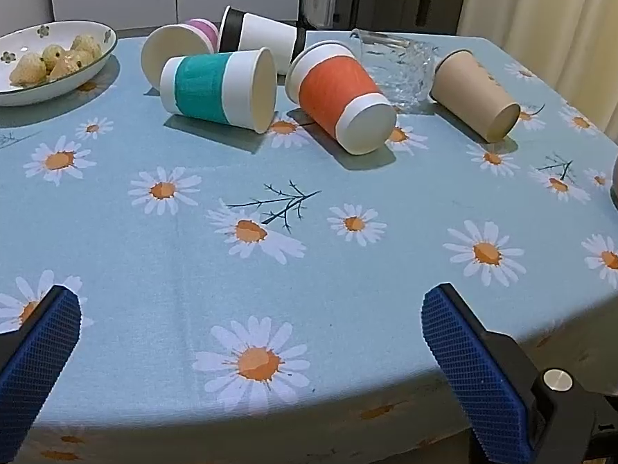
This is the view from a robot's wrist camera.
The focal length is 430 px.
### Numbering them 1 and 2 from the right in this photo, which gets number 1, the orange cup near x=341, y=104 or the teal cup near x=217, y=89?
The orange cup

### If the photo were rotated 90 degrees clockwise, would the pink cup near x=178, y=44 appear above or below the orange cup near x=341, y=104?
Above

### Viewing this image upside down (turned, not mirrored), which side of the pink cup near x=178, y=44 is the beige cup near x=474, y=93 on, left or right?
Left

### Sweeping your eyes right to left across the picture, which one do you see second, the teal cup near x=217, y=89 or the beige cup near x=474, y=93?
The teal cup

